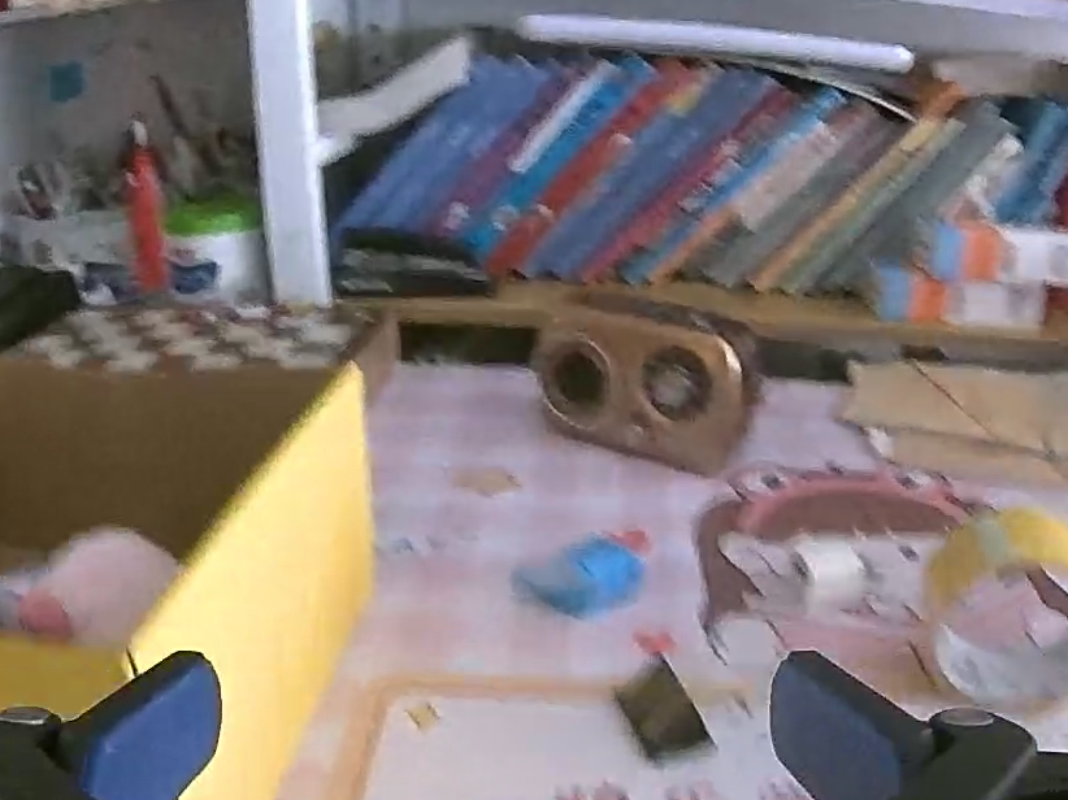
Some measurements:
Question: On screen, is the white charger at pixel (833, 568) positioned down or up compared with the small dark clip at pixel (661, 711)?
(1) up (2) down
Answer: 1

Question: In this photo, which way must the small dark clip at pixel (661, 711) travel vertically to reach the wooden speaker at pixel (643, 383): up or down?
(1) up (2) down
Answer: 1

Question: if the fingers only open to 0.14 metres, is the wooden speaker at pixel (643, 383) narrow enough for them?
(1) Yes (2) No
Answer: 1

